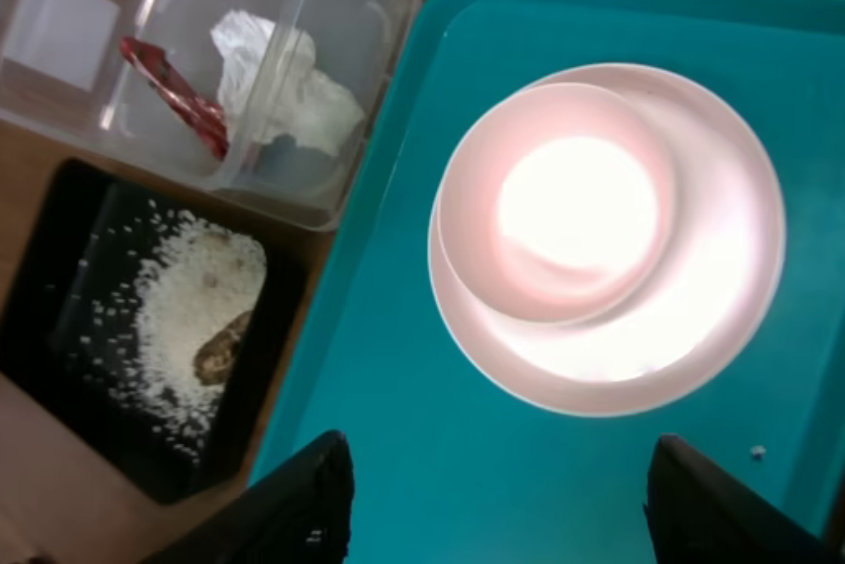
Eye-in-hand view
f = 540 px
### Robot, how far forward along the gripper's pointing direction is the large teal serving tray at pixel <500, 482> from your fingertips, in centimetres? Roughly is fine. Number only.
15

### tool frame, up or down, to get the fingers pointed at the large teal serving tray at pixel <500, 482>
down

